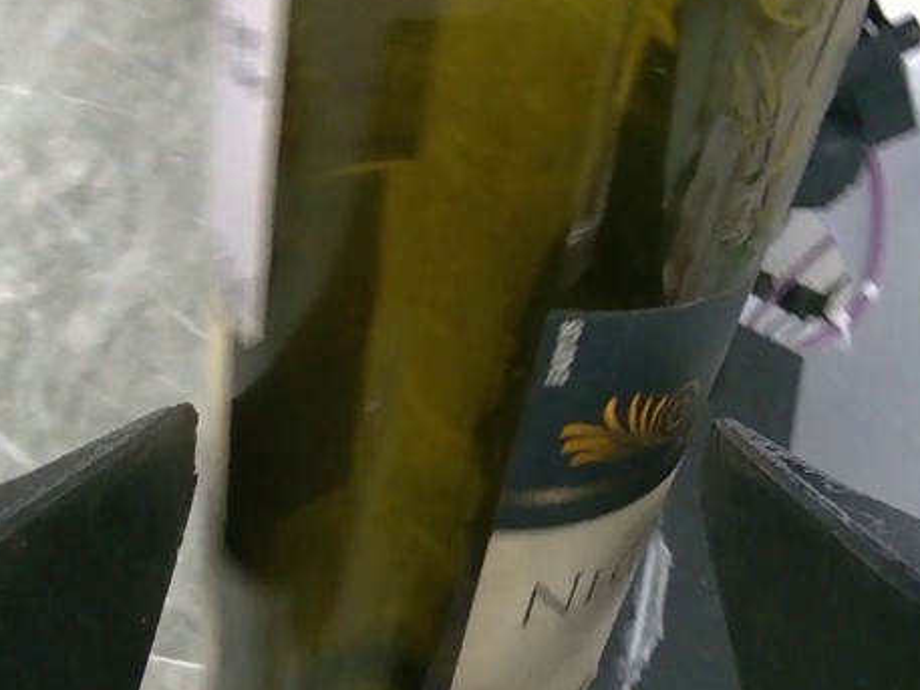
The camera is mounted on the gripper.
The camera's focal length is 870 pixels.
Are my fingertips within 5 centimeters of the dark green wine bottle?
No.
